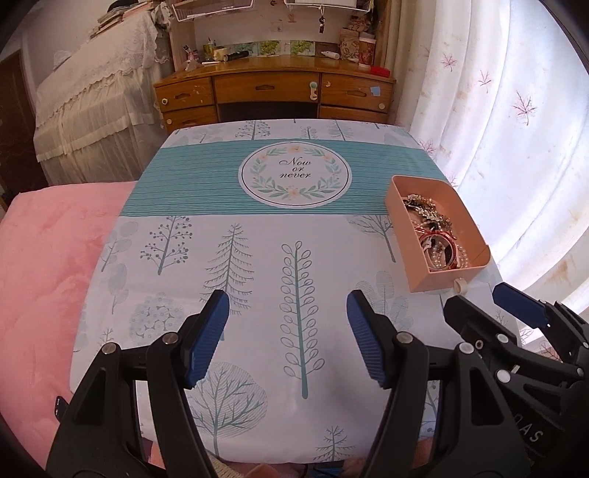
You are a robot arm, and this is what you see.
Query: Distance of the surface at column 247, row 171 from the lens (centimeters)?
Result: 40.3 centimeters
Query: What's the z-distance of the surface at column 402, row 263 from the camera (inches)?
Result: 10.9 inches
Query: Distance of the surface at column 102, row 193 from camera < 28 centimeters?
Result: No
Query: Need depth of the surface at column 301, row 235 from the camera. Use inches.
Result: 12.1 inches
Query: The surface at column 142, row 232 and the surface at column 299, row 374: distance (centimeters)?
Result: 31.2 centimeters
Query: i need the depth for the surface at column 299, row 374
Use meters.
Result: 0.197 meters
